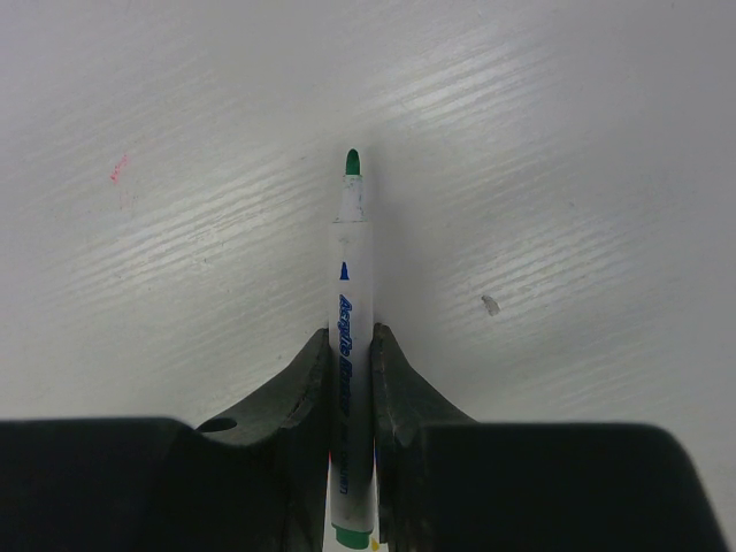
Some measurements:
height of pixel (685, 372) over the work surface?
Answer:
0 millimetres
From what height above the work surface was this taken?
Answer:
141 millimetres
